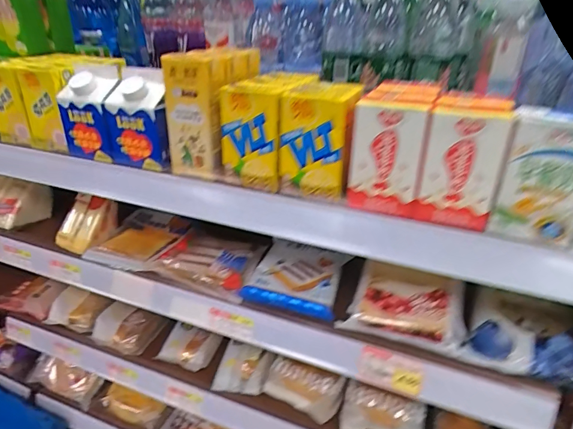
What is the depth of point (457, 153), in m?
0.341
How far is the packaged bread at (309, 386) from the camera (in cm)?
61.1
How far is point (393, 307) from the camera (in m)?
0.439
